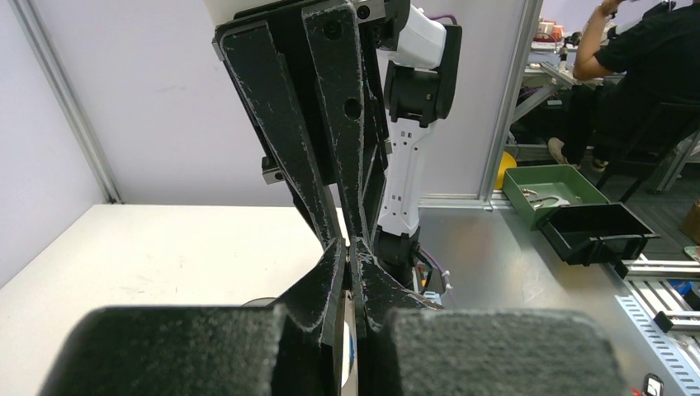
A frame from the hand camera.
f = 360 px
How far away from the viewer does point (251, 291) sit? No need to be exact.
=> 696 mm
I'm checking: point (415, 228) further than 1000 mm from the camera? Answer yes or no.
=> No
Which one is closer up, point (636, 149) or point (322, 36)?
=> Point (322, 36)
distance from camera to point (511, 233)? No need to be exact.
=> 835 mm
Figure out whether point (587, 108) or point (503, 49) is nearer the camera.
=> Point (503, 49)
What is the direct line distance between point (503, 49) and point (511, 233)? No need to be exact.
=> 406 mm
